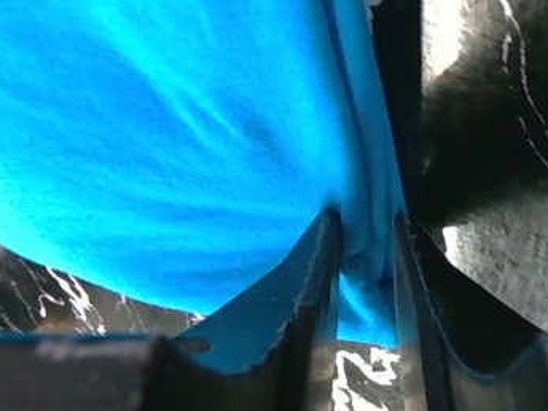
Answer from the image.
Next, the distance between point column 405, row 268 and point column 15, row 274. (Unit: inches) Use a full sentence.
The actual distance between point column 405, row 268 and point column 15, row 274 is close to 12.3 in.

Please identify which of point column 434, row 333 and point column 177, row 152 is nearest the camera. Use a full sentence.
Of point column 434, row 333 and point column 177, row 152, the camera is closer to point column 434, row 333.

Range to point column 501, row 190, in inches? Use a full sentence.
The camera is separated from point column 501, row 190 by 5.0 in.

Is point column 399, row 254 at less than 2 in from the camera? Reply YES or NO.
NO

Between point column 405, row 268 and point column 15, row 274, how much farther out is the latter, in inches? Use a full sentence.
Point column 15, row 274 is farther from the camera than point column 405, row 268 by 10.5 in.

